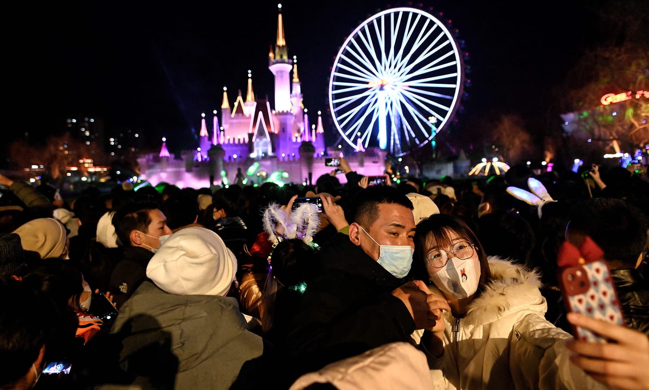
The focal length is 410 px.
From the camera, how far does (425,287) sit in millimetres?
1772

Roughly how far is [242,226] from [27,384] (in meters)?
3.66

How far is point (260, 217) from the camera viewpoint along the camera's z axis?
18.0ft

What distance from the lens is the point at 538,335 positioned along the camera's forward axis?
1722 mm

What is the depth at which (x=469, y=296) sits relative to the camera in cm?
229

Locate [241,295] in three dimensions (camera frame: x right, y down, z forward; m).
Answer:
(-0.70, 0.85, 3.51)

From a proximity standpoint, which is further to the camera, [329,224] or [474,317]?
[329,224]

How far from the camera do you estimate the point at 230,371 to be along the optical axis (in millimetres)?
2098

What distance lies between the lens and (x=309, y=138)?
6594cm

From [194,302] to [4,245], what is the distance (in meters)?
1.51

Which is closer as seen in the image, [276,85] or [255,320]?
[255,320]

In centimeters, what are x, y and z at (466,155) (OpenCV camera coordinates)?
(2089, -583, 6106)

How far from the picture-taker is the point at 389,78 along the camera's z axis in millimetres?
28297

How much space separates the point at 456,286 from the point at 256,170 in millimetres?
49675

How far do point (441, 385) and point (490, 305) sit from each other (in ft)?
1.71

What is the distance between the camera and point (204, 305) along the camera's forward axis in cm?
216

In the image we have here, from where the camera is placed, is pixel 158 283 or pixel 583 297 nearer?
pixel 583 297

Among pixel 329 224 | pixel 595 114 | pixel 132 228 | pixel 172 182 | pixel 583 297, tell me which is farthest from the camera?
pixel 172 182

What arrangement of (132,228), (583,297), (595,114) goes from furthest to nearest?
1. (595,114)
2. (132,228)
3. (583,297)

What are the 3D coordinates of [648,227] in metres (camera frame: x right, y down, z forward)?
(2.31, 0.23, 2.94)

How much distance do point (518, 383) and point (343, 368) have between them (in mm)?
1207

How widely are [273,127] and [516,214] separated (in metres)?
60.2

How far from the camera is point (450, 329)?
7.23 ft
